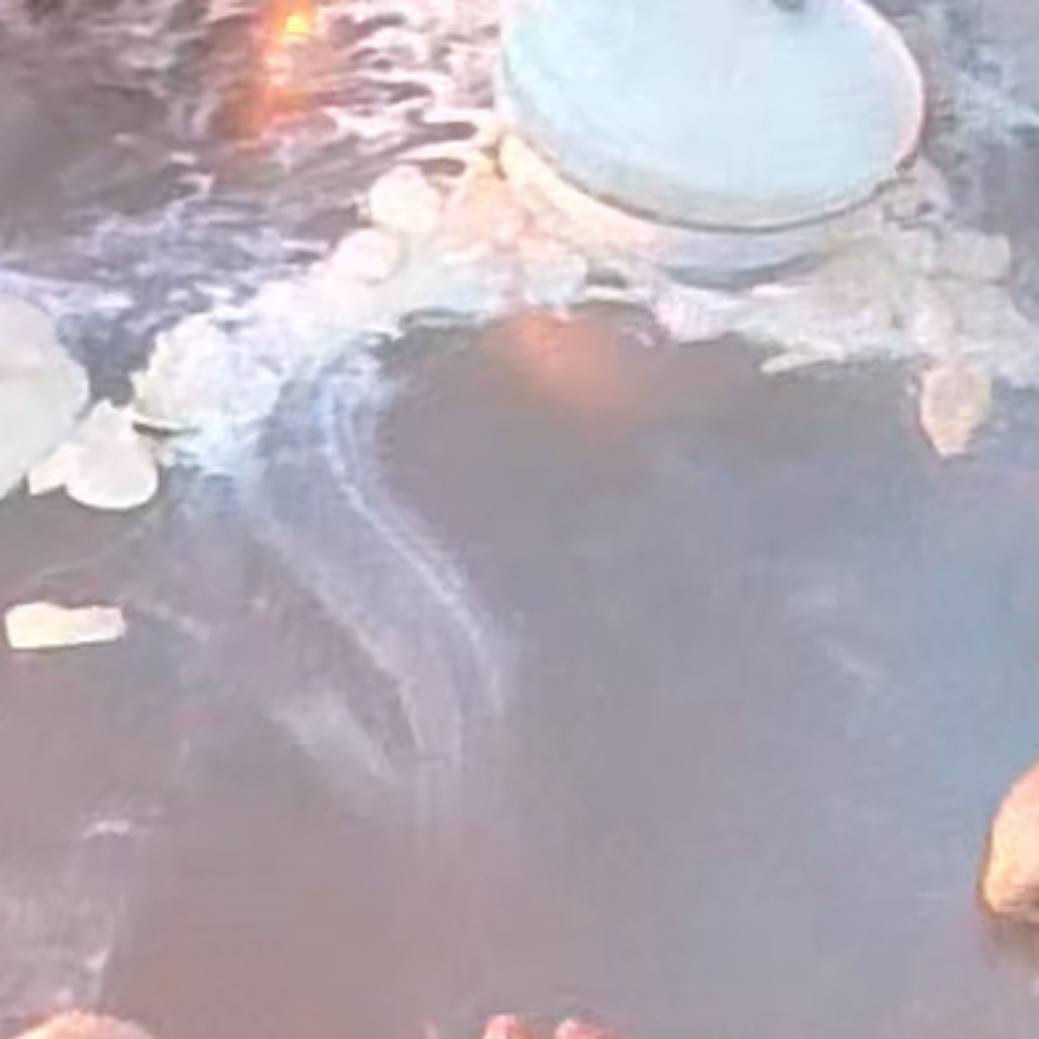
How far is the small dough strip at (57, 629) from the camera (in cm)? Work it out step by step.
Edge pixels: (3, 630), (125, 618)
Real size ≈ 4.2 cm
Apparent size = √((125 − 3)² + (630 − 618)²) = 123 px
Focal length ≈ 1900 px
Depth = focal length × real size ÷ apparent size = 1900 × 4.2 ÷ 123 = 64.9 cm
